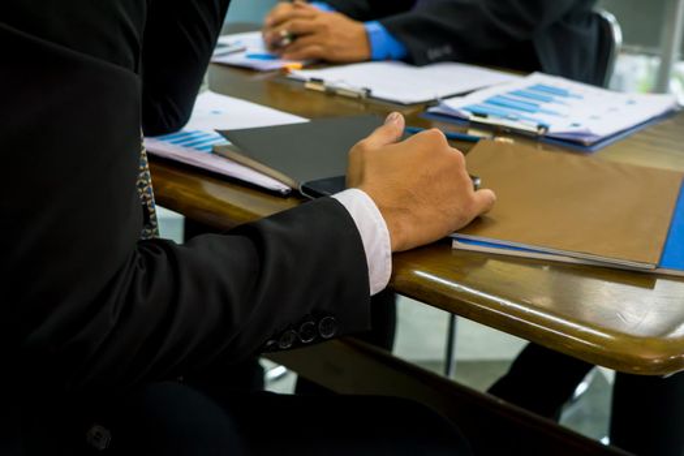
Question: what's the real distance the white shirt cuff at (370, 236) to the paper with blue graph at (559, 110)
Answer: The distance separating the white shirt cuff at (370, 236) and the paper with blue graph at (559, 110) is roughly 0.47 m.

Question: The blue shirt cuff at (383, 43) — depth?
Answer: The blue shirt cuff at (383, 43) is at a depth of 1.84 m.

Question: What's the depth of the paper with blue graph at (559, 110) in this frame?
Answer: The distance between the lens and the paper with blue graph at (559, 110) is 1.53 m.

